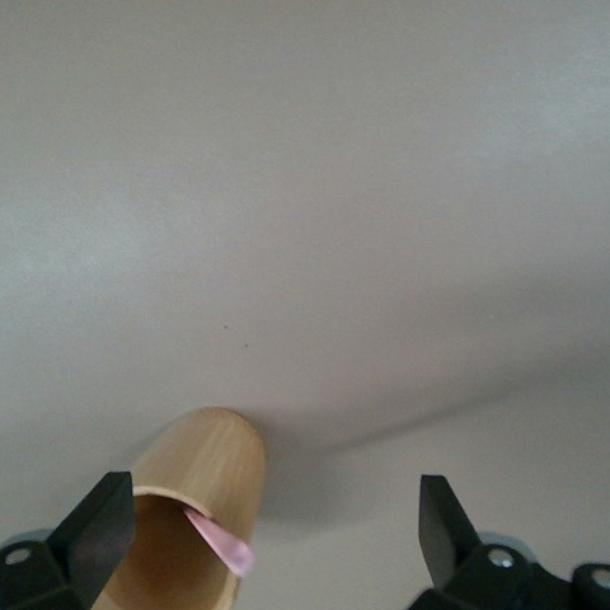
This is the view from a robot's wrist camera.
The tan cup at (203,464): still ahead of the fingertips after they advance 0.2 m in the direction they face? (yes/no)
no
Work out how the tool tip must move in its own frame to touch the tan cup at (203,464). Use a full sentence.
You'd move 0.047 m to the left, 0.037 m down and 0.098 m forward.
